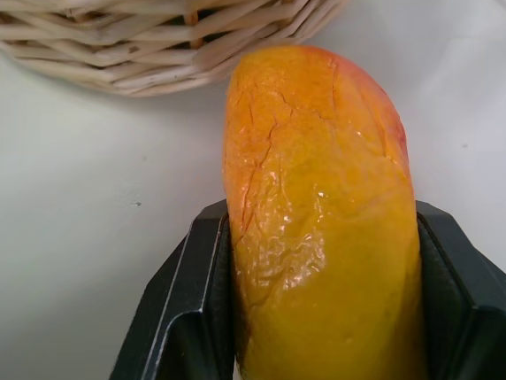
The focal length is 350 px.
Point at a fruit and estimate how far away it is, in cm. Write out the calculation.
Position in the image: (317, 178)
Endpoints: (231, 236), (415, 221)
Span in the image = sqrt((415 - 231)^2 + (236 - 221)^2) = 185 px
Physical span ≈ 3.6 cm
Depth = focal length * physical span / span in the image = 350 * 3.6 / 185 = 6.8 cm
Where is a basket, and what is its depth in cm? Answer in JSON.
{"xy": [125, 38], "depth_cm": 9.8}
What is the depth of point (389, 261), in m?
0.06
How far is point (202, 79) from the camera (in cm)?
11.7
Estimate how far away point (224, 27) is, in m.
0.10
